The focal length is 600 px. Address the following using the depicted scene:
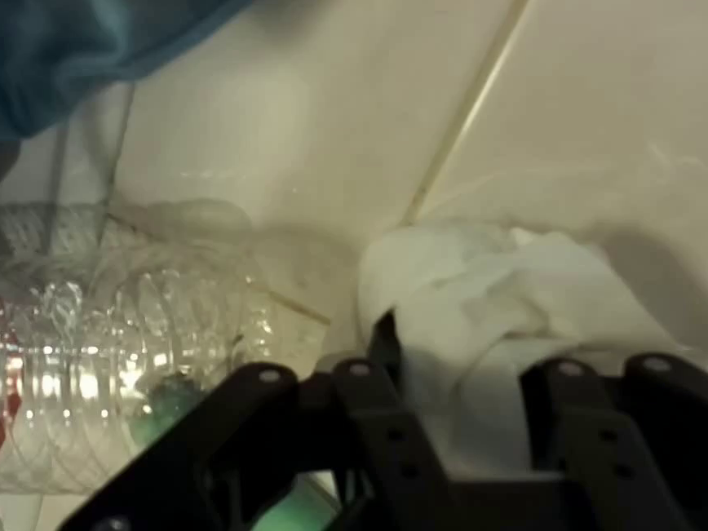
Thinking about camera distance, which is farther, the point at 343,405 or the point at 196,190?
the point at 196,190

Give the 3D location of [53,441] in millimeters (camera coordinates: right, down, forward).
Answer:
(-76, 45, 146)

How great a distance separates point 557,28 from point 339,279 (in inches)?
3.17

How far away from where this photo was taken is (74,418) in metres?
0.145

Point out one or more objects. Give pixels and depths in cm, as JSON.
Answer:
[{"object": "crumpled tissue", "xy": [504, 289], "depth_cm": 14.7}]

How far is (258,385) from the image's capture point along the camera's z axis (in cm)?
11.7

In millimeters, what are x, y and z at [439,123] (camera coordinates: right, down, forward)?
(20, -34, 144)

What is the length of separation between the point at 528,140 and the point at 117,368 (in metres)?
0.113

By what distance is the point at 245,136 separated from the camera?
0.510 feet

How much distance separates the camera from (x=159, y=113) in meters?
0.158

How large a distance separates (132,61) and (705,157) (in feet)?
0.404

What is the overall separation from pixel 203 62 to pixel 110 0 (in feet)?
0.142

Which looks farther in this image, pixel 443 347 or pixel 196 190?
pixel 196 190

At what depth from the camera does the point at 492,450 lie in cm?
13.1

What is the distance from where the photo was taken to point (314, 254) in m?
0.166

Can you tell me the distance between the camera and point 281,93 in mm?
149

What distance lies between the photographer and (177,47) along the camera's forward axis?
4.71 inches

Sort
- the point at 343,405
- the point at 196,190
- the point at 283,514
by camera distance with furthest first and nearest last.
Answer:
the point at 283,514 → the point at 196,190 → the point at 343,405
